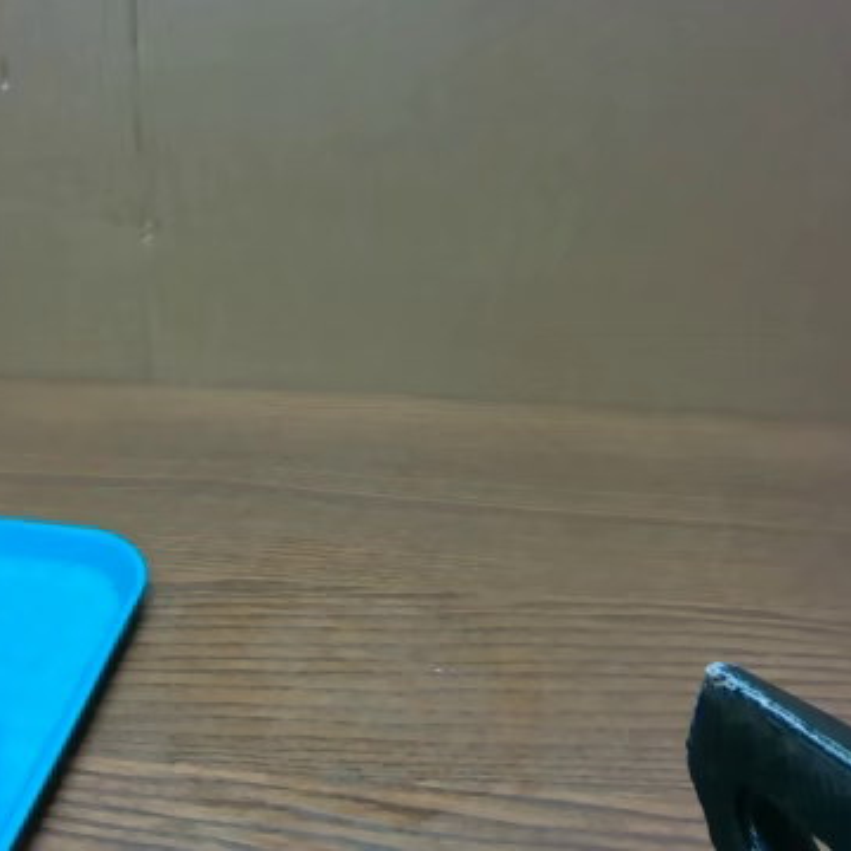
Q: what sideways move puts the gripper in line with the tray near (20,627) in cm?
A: left: 14.2 cm
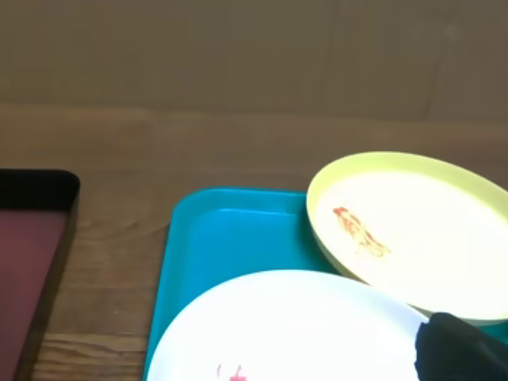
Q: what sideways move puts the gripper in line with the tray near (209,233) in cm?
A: right: 1.1 cm
